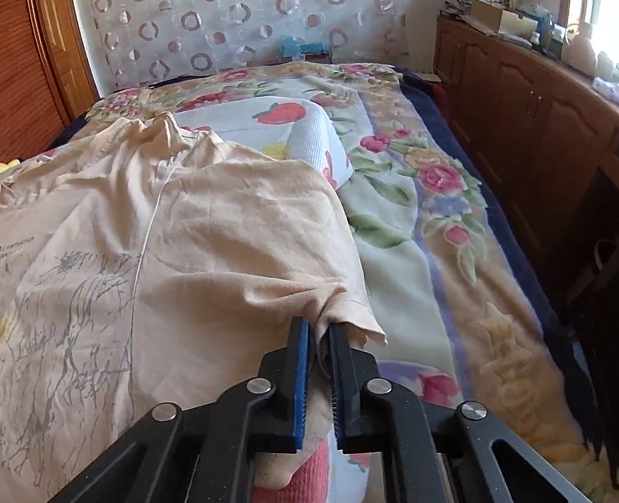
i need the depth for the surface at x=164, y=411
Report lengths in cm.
6.5 cm or so.
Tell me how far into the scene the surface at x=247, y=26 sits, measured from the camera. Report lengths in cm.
About 151.8 cm.
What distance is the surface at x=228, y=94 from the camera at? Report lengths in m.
Roughly 1.008 m.
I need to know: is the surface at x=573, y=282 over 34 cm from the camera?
yes
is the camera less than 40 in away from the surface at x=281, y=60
no
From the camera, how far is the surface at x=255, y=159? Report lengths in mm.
It's about 208 mm away.
